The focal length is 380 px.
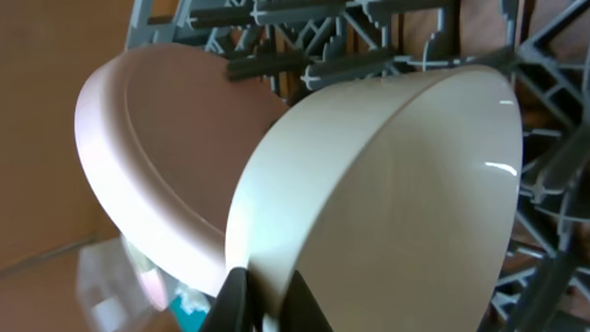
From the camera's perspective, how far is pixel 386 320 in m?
0.149

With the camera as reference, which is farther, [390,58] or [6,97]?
[6,97]

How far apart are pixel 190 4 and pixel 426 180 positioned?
10.30 inches

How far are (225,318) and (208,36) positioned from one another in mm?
343

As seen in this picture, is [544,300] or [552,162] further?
[544,300]

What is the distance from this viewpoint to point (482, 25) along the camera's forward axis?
21.7 cm

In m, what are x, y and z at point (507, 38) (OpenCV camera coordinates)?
(0.112, -0.068, 0.207)

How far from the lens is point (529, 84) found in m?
0.206

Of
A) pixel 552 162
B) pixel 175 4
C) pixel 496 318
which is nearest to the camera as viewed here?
pixel 552 162

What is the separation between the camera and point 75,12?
0.436m

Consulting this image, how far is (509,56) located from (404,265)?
0.126 meters

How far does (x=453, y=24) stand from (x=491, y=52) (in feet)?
0.107

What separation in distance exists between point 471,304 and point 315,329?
11.2cm

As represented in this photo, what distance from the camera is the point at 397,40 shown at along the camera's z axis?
0.841 ft

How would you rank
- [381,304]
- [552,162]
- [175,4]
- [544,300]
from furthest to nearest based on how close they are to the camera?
1. [175,4]
2. [544,300]
3. [552,162]
4. [381,304]

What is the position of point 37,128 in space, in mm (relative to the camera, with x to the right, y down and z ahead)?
(-397, -58, 556)

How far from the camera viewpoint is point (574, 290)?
9.12 inches

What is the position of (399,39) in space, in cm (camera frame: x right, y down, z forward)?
(6.9, -8.4, 25.6)

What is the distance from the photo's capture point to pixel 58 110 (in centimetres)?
55.2

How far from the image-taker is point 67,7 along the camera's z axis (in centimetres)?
42.6

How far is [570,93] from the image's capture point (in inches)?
7.73

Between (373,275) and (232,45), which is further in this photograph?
(232,45)

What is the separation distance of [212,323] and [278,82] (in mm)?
297
